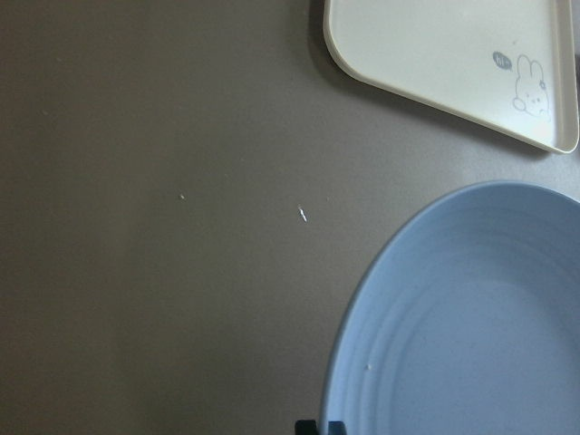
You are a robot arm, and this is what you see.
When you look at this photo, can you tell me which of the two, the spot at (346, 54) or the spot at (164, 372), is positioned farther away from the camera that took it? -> spot at (346, 54)
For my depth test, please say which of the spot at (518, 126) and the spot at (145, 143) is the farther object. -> spot at (518, 126)
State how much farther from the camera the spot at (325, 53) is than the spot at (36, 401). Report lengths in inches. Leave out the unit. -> 4.6
